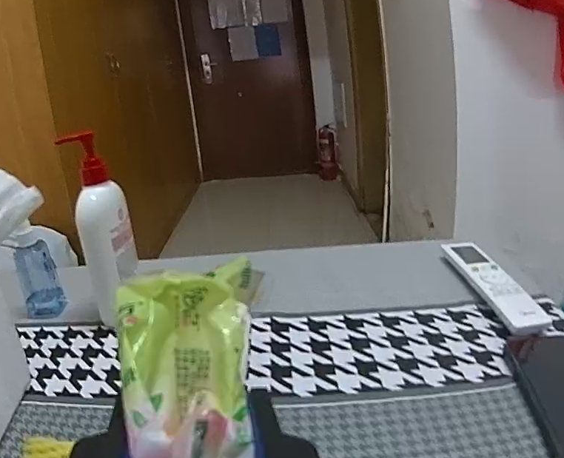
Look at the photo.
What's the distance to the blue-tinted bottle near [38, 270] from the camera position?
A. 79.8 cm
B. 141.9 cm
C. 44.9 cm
C

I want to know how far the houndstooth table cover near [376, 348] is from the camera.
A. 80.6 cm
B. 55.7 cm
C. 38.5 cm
C

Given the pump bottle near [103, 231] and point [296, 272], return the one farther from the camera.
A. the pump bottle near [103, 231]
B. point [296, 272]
B

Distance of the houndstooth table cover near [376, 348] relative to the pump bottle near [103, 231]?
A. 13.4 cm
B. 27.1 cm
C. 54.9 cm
B

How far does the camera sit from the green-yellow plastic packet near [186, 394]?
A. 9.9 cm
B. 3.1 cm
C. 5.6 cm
A

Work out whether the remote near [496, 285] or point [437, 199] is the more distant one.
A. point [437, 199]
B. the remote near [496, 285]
A

